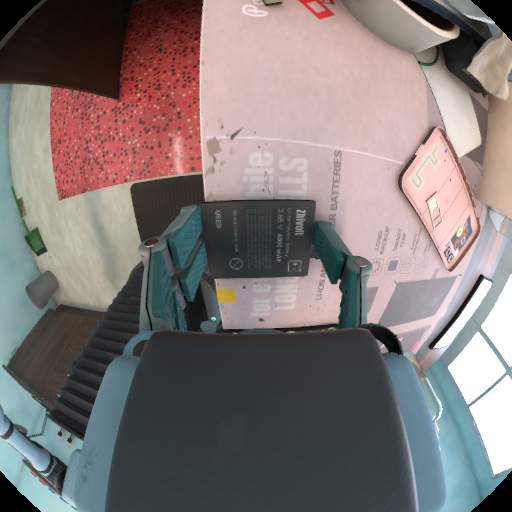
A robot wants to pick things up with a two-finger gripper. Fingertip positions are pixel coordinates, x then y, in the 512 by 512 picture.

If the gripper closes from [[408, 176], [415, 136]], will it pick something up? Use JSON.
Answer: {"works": false, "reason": "slips"}

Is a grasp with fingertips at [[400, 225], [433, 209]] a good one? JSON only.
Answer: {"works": true}

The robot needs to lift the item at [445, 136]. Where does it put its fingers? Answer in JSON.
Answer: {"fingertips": [[450, 181], [461, 143]]}

